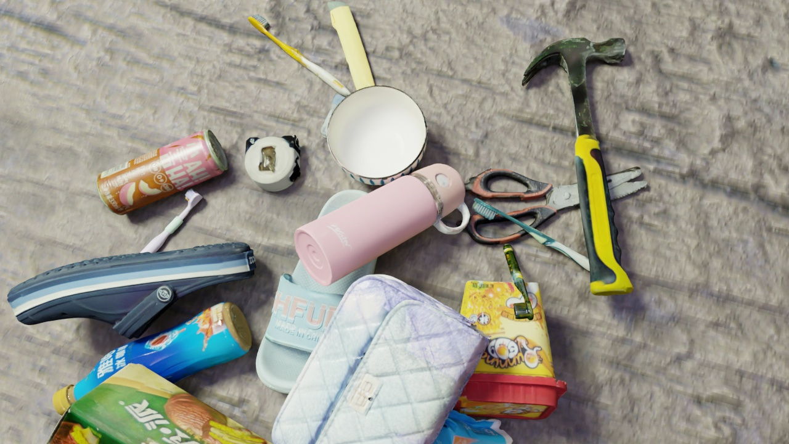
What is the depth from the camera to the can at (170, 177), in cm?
69.7
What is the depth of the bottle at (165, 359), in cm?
63.0
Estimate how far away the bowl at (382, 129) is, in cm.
67.6
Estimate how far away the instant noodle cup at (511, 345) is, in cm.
58.5
